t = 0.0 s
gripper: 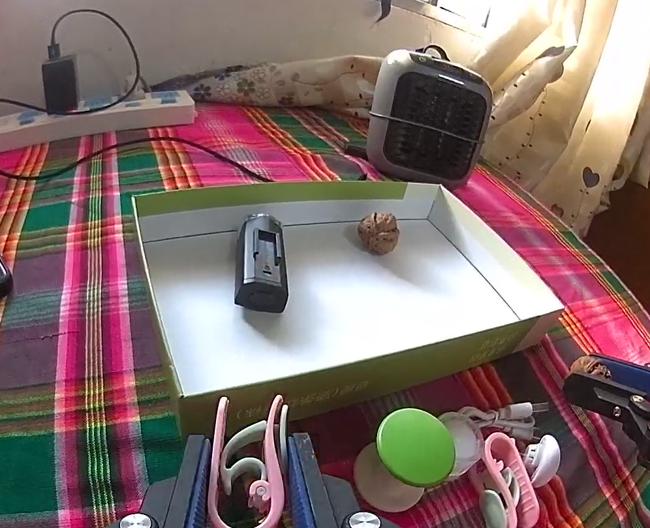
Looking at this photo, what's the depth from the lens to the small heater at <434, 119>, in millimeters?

368

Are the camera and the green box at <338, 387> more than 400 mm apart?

no

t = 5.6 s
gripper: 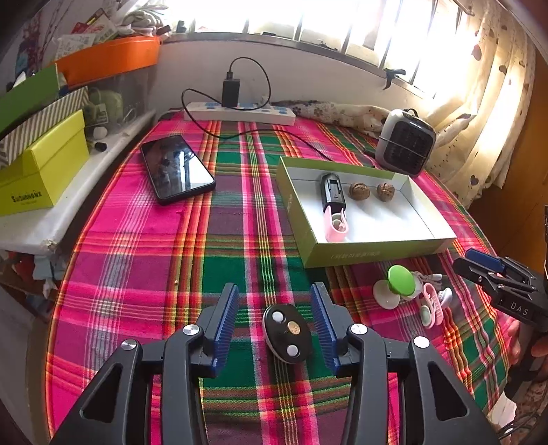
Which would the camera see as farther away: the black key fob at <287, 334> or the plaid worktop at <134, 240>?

plaid worktop

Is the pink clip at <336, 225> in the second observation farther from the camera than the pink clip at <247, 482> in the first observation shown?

yes

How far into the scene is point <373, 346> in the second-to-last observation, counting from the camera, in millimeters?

209

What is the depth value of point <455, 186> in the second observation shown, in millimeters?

735

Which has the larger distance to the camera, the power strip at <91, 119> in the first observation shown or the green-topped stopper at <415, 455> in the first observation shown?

power strip

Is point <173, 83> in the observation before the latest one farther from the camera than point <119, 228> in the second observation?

yes

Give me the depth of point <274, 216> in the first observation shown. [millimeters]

271

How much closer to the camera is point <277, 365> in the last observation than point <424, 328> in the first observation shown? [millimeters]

100

